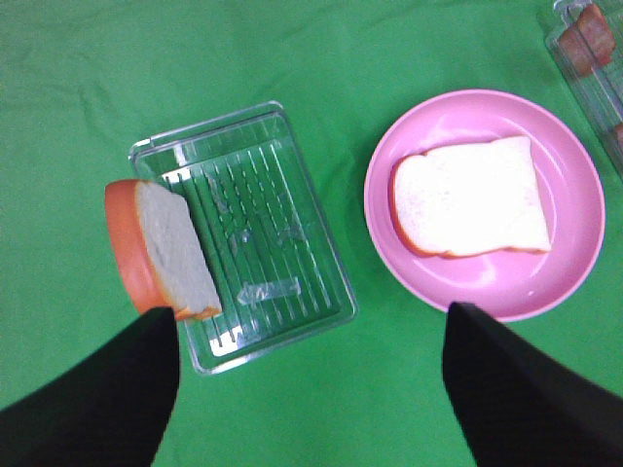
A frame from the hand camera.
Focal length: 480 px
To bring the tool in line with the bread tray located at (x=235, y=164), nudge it left.
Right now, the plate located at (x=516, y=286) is 36 cm from the gripper tips.
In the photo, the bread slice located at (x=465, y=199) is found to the right of the gripper.
